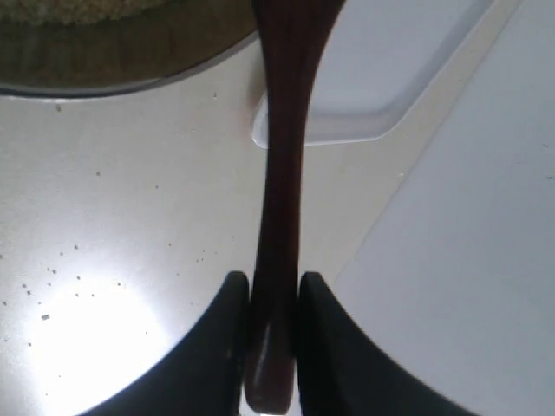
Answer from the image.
**Let me know the depth of the white tray near (390, 70). In cm, please. Roughly is fine.**
33

**Report the depth value at the wooden spoon near (285, 165). In cm, please. Roughly is fine.**
10

**What's the range from the camera to the spot at (199, 281)? In cm, please. Roughly is fine.**
42

**Checking: how far is the spot at (438, 262) from my camera right now? In cm, please. Roughly is fine.**
59

**the depth at the spot at (205, 250)? In cm, please. Roughly is fine.**
37

